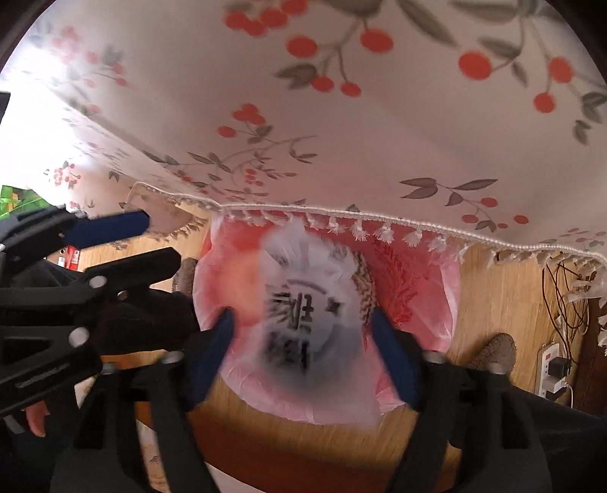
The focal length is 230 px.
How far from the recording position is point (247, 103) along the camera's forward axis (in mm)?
80

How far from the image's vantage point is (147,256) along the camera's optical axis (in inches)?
3.79

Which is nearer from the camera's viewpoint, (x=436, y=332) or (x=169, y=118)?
(x=169, y=118)

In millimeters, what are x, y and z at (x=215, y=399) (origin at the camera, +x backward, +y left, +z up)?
(-538, 241, -418)

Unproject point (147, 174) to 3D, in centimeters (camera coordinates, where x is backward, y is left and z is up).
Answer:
(-19.2, 15.6, 8.0)

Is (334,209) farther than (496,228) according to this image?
Yes

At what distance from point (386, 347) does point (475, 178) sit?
0.087 m

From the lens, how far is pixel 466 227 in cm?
12.7

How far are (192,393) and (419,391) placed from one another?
0.076m

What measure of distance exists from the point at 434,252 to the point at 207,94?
24.3 cm

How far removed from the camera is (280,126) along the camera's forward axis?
0.093 meters

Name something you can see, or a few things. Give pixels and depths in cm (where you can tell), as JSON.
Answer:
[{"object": "slipper", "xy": [497, 349]}, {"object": "power strip", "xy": [543, 373]}, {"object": "pink bag", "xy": [417, 288], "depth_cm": 27.4}]

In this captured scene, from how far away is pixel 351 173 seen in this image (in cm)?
12.0

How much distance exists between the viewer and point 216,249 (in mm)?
283

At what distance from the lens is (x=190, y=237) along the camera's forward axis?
653mm

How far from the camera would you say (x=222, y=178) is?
6.46 inches

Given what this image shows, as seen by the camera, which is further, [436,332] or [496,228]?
[436,332]

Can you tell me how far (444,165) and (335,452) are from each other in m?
0.632
